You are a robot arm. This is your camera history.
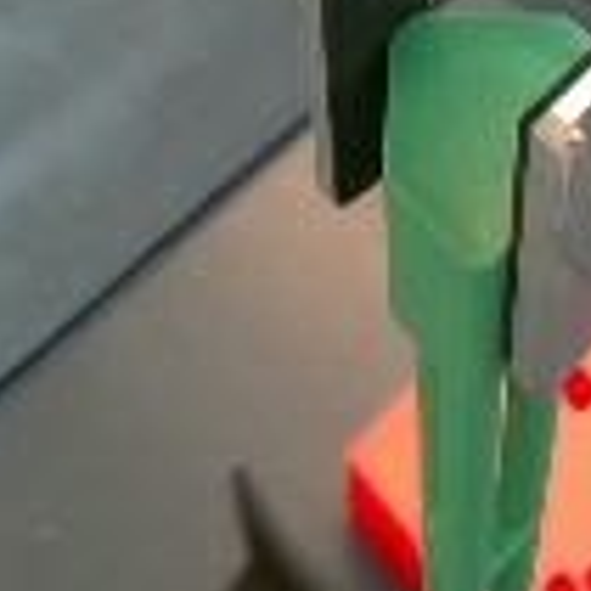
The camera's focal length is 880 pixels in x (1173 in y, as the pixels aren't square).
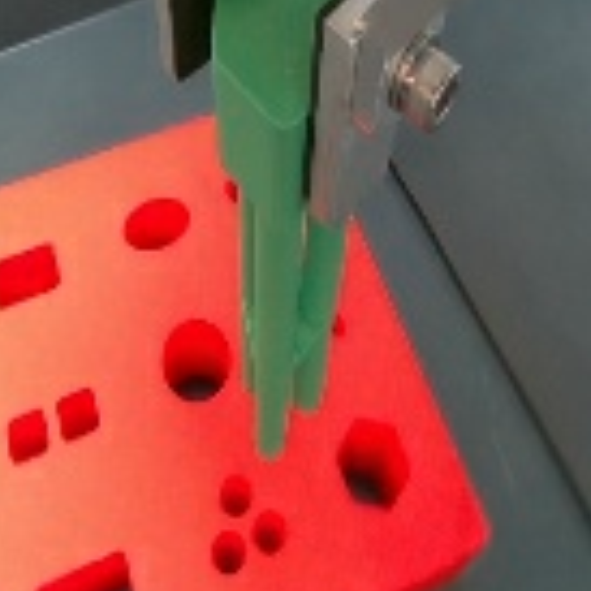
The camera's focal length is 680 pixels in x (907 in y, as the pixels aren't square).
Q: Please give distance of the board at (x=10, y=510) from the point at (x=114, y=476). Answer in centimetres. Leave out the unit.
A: 4.8
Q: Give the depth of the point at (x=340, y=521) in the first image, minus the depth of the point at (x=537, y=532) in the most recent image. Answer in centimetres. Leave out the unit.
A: 8.8
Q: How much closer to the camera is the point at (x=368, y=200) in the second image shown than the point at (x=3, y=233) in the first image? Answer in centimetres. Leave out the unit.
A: 7.1
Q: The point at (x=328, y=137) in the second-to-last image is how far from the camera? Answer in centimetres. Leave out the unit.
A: 15.1
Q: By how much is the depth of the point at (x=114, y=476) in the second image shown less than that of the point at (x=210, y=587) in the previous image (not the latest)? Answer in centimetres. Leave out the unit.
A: 14.4
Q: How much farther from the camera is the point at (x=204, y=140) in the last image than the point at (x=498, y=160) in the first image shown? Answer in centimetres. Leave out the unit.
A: 27.4
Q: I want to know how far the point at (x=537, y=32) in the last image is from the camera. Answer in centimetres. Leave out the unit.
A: 41.2
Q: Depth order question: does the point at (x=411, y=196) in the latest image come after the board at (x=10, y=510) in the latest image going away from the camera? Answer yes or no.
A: Yes
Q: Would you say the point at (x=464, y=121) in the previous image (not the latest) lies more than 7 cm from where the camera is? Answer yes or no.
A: Yes
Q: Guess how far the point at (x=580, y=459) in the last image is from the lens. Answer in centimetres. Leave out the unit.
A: 38.9
